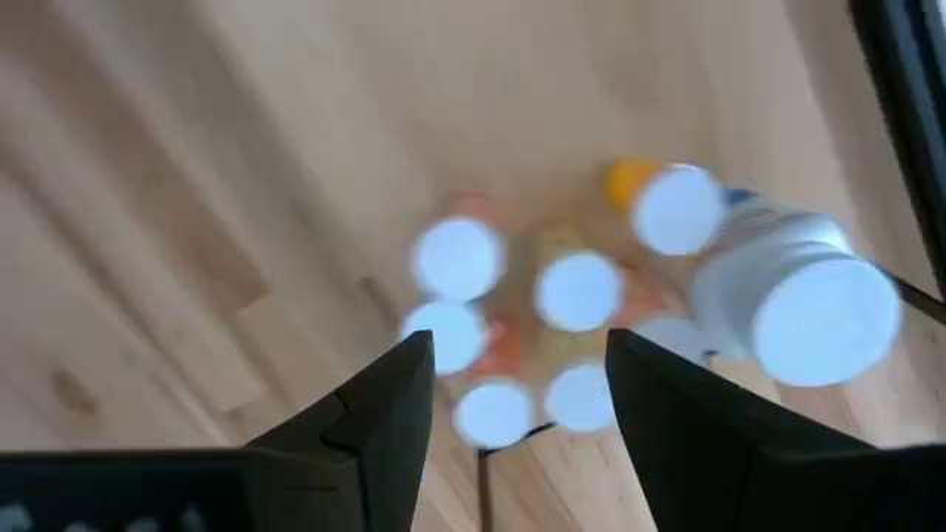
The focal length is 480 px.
Prompt: Alignment to the larger white bottle located at (791, 297), two components please: lateral and vertical. Use cm. Answer in a sentence.
Response: It needs 6.9 cm right and 0.6 cm up.

Prompt: What forward advance puts the fingertips level with the larger white bottle located at (791, 297), in cm? Tell me briefly.
Response: Estimated 1.6 cm.

